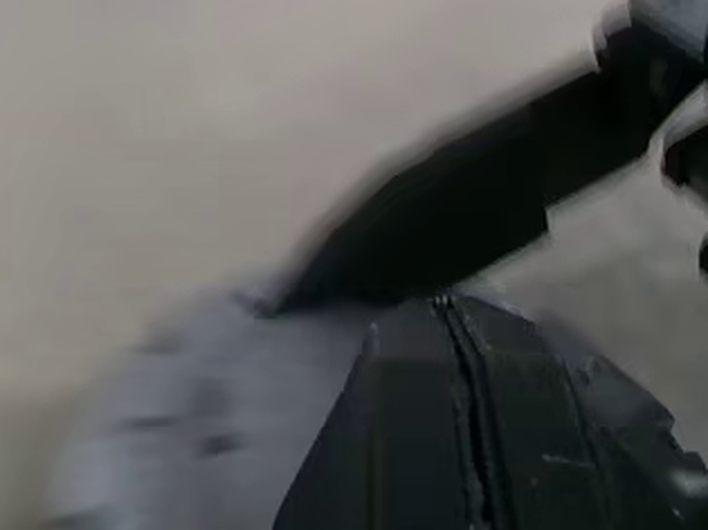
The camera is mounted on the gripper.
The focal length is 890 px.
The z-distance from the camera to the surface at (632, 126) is 155 mm.
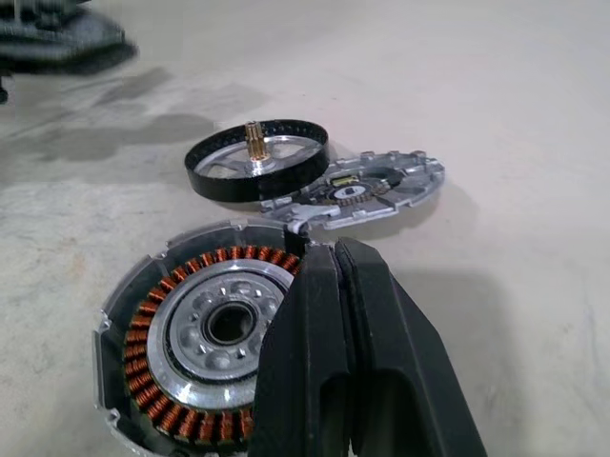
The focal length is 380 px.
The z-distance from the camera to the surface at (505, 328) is 123 mm.
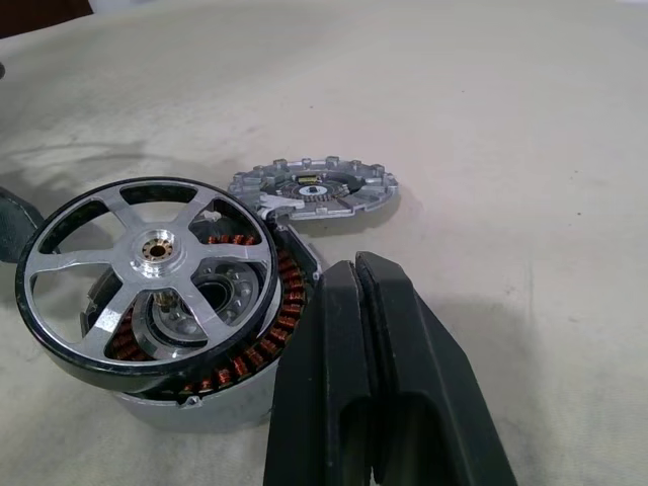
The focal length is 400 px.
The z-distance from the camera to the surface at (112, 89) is 334 mm.
